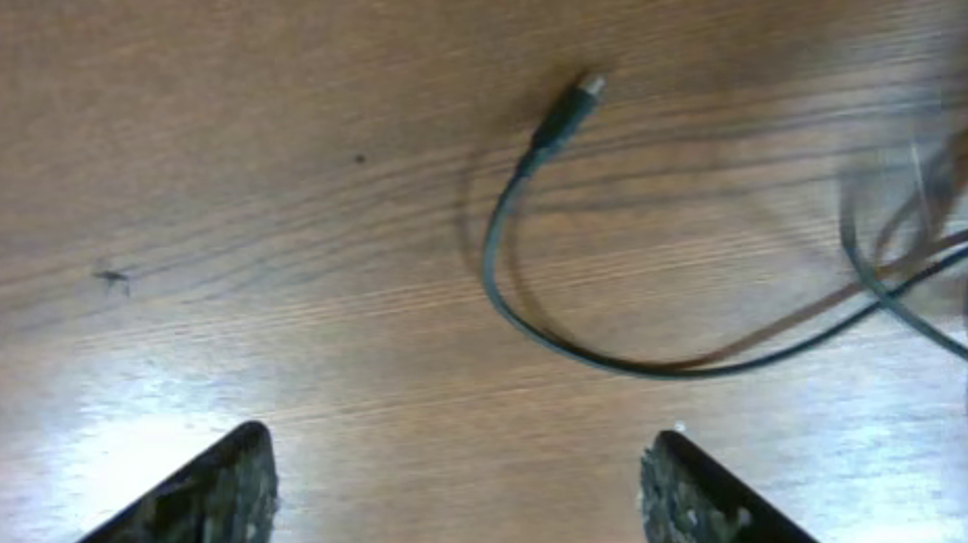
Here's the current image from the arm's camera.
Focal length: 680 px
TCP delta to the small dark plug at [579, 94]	3.6 centimetres right, 1.0 centimetres up, 15.5 centimetres forward
